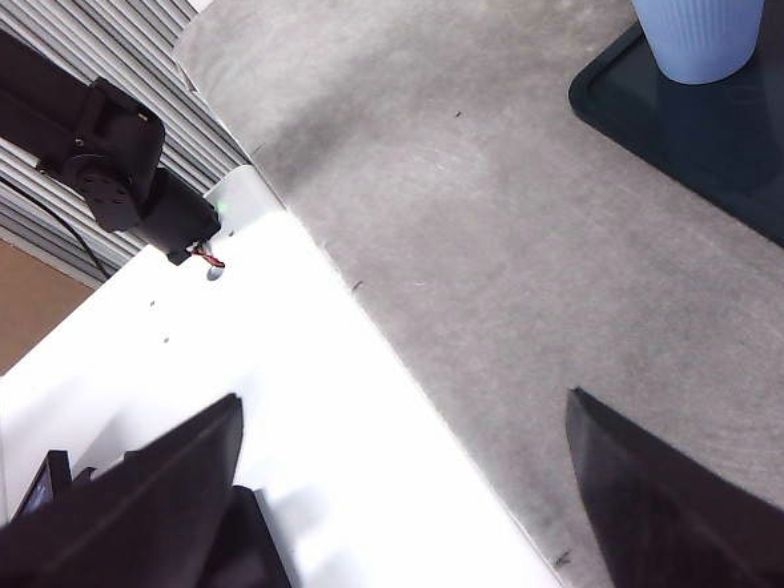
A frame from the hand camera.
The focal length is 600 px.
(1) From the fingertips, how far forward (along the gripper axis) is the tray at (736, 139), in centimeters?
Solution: 24.2 cm
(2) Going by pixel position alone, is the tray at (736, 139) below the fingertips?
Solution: no
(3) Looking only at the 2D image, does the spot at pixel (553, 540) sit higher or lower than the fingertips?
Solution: lower
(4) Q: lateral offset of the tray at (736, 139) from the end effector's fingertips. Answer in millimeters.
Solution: right 189 mm
